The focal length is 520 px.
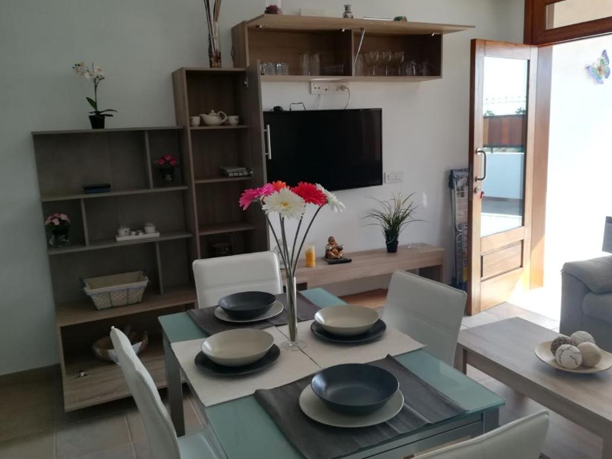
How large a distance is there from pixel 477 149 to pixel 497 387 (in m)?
1.81

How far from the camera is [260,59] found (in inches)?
144

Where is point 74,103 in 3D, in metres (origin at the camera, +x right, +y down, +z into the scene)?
(-1.41, -0.77, 3.22)

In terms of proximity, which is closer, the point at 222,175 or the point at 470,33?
the point at 222,175

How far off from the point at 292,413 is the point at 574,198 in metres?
5.27

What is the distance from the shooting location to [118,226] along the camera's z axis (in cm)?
339

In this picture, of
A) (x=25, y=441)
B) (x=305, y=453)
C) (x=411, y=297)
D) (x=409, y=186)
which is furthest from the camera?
(x=409, y=186)

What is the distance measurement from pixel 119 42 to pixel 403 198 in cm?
246

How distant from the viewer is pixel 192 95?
3439mm

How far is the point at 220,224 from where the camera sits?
3.62 metres

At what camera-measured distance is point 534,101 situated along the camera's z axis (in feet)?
14.3

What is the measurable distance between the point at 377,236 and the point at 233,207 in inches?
50.7

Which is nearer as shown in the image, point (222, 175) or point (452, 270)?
point (222, 175)

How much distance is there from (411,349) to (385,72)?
108 inches

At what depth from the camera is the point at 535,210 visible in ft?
15.5

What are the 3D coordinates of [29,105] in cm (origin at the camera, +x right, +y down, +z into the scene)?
(-163, -74, 313)

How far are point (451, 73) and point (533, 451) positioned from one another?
3.87 metres

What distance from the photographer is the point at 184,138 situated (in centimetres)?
330

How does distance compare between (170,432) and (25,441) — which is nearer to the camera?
(170,432)

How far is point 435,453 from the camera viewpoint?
1004 millimetres

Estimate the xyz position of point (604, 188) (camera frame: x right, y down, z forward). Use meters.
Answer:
(3.29, -0.46, 5.70)

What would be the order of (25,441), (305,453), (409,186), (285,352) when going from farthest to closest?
(409,186)
(25,441)
(285,352)
(305,453)

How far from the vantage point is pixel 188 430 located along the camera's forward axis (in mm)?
2740
